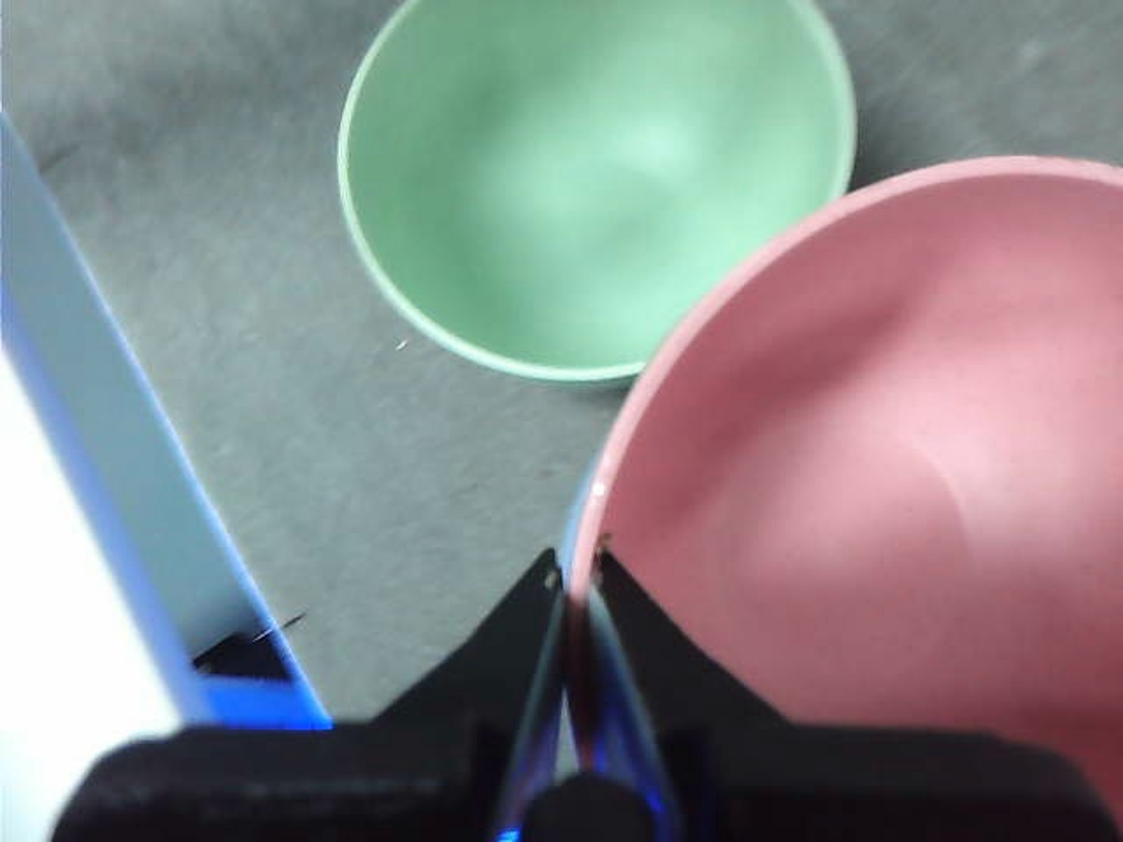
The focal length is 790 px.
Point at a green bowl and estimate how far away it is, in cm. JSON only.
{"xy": [558, 167], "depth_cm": 29.6}
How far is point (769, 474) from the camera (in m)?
0.185
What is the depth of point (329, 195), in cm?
31.4
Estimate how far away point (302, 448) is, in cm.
29.1
